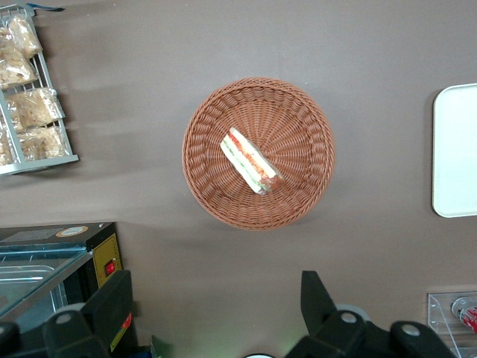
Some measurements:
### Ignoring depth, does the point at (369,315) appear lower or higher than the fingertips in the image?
Lower.

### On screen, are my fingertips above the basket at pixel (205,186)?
No.

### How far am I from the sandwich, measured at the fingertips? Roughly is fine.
36 cm.

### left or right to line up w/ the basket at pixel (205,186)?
Left.

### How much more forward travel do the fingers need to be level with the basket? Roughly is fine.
44 cm.

